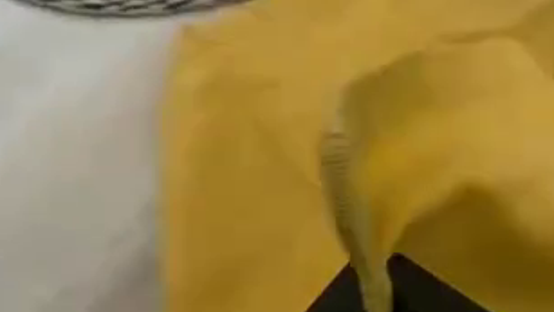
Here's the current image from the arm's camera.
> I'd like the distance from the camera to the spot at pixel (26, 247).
About 297 millimeters.
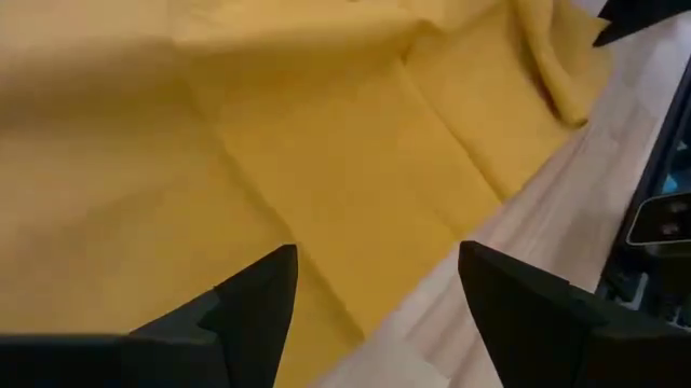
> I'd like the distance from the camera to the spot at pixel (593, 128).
About 259 millimeters.
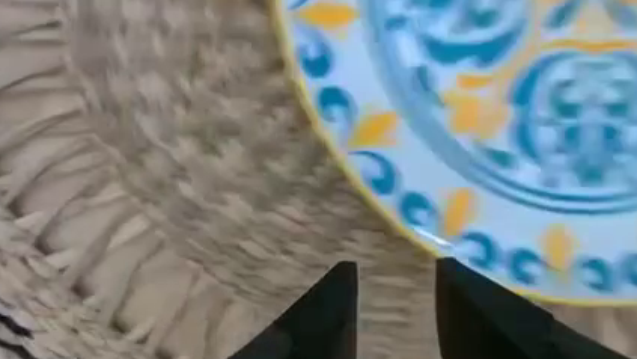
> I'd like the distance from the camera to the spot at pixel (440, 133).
About 150 millimeters.
